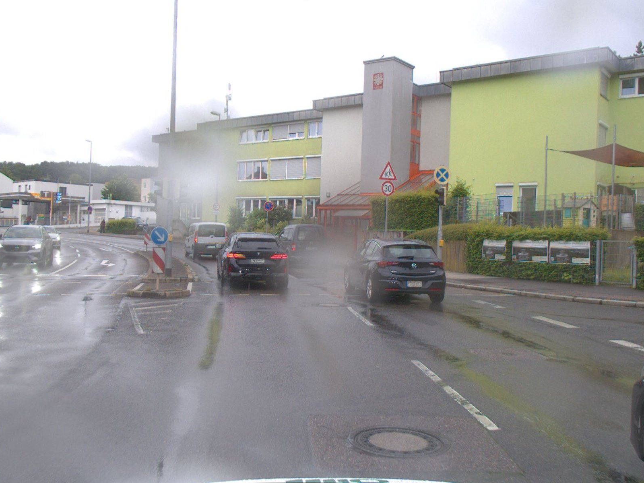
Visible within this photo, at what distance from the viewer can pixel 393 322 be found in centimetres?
1440

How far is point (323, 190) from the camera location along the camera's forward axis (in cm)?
5005

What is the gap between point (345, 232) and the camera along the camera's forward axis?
4135cm

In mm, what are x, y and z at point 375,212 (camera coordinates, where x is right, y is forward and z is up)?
(2862, 34681, 1466)

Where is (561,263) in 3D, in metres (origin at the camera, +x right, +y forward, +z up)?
(7.61, 20.87, -0.65)

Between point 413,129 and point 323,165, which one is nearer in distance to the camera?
point 413,129

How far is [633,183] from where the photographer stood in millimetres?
37107

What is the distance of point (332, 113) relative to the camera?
49.8 m

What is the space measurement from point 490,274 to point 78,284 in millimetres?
13989

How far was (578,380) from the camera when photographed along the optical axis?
719cm

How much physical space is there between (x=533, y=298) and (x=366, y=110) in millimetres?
28166

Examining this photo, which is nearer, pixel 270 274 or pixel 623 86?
pixel 270 274

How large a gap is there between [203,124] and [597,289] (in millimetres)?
48845

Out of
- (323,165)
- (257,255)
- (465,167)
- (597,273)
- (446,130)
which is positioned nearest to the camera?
(257,255)

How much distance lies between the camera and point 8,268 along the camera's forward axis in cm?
2455

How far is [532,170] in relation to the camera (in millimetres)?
37827

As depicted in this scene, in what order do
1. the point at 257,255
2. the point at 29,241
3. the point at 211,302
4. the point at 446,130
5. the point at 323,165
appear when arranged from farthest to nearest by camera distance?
1. the point at 323,165
2. the point at 446,130
3. the point at 29,241
4. the point at 257,255
5. the point at 211,302

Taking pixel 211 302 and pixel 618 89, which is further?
pixel 618 89

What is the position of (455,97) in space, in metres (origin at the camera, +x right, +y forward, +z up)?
(8.34, 40.73, 8.57)

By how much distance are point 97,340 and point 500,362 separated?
5.47 metres

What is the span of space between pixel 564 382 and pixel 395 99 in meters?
36.2

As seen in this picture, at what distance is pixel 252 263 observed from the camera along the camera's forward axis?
17196 millimetres

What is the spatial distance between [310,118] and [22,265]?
1292 inches
